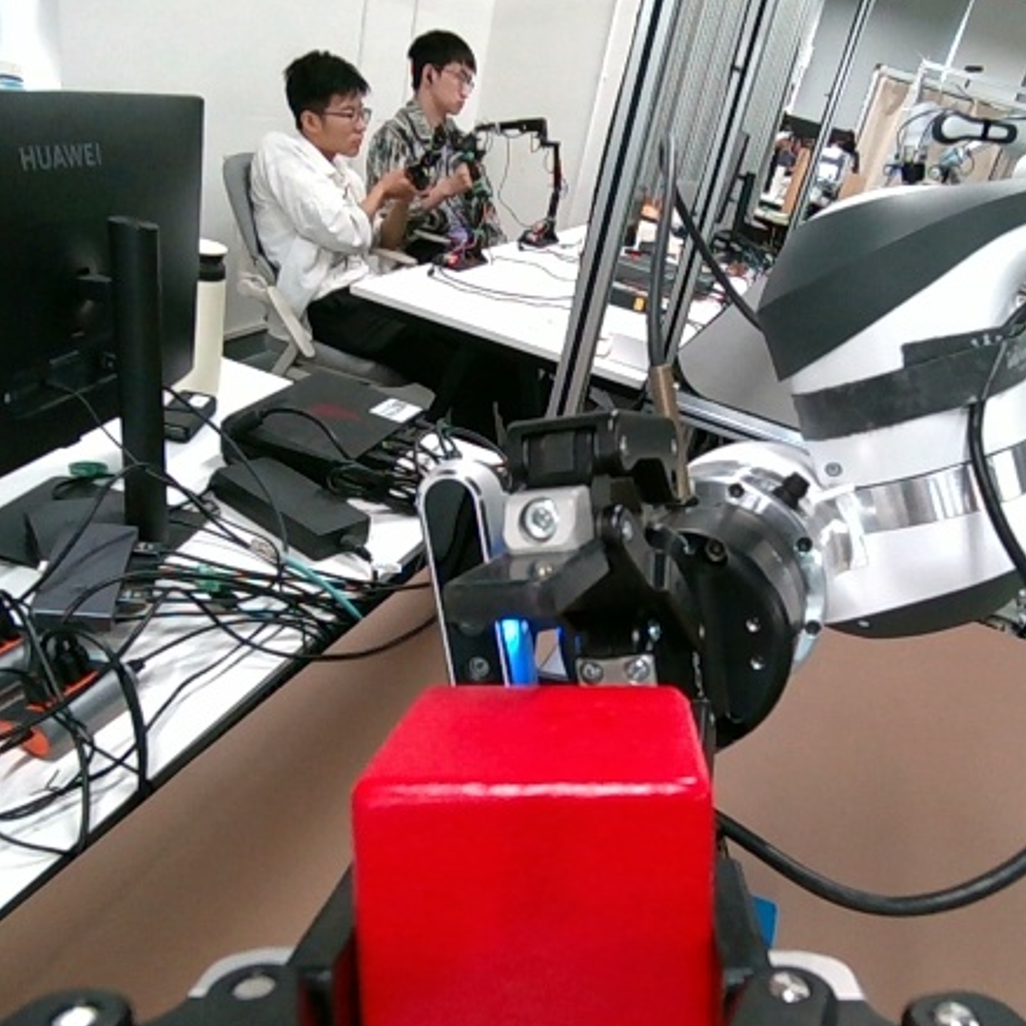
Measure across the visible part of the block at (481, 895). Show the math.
Physical span ≈ 5.0 cm
Edge pixels: (353, 895), (717, 895)
Span in the image = 717 − 353 = 364 px
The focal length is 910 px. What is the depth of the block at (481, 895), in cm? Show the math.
Distance = focal length × physical span / span in the image = 910 × 5.0 / 364 = 12.5 cm
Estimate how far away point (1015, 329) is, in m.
0.33
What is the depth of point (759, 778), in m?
0.89
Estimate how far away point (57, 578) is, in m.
0.82
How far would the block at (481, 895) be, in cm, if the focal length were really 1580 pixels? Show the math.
Distance = focal length × physical span / span in the image = 1580 × 5.0 / 364 = 21.7 cm
